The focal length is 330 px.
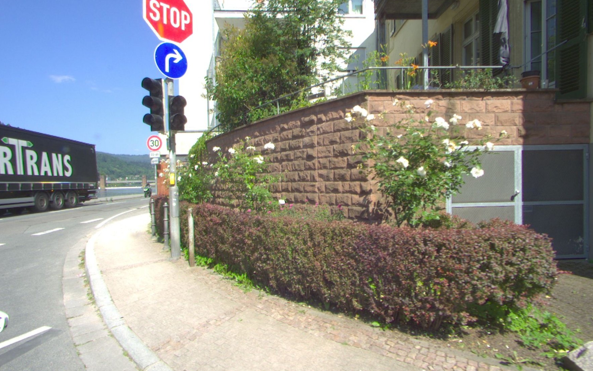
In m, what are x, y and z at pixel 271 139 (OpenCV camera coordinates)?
(-0.48, -0.86, 6.44)

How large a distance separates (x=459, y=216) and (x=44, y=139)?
20.5 m

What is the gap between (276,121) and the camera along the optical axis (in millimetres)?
6295

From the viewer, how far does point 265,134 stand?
6.61m

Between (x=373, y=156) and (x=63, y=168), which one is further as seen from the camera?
(x=63, y=168)

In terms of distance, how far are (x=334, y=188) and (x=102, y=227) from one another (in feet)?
30.8

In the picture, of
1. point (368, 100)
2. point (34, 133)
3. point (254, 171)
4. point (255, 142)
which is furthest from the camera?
point (34, 133)

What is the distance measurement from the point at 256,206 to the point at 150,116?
2289 mm

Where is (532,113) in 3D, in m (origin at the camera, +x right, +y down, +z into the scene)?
(3.40, -1.00, 4.72)

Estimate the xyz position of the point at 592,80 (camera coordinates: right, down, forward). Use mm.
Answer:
(4291, -1454, 4736)

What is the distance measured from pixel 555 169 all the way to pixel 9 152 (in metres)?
20.0

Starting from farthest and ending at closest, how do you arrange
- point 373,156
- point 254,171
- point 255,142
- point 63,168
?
point 63,168 > point 255,142 > point 254,171 > point 373,156

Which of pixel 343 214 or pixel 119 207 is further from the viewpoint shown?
pixel 119 207

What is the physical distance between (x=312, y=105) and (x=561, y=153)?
3.97 meters

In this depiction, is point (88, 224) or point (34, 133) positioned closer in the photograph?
point (88, 224)

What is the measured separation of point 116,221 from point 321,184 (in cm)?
1036

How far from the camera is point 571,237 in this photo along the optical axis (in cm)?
499

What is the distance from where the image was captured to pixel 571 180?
5011 millimetres

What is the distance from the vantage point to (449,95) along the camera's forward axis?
4.70 meters

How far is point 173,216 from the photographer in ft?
18.9

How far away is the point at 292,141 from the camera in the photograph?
19.3 feet

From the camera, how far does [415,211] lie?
319 centimetres

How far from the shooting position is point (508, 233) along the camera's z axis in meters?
2.45
